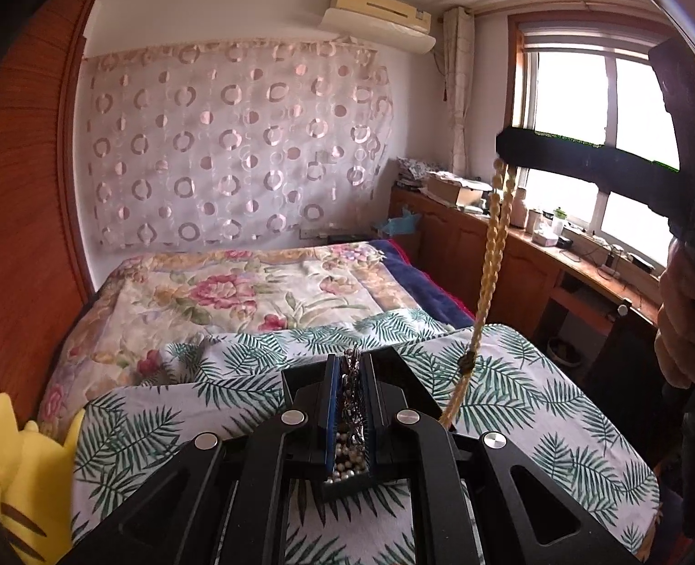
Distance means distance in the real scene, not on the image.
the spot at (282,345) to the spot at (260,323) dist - 15 centimeters
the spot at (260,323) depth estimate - 86 centimeters
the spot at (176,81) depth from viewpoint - 122 centimeters
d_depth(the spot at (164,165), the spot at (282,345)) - 72 centimeters
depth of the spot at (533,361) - 38 centimeters
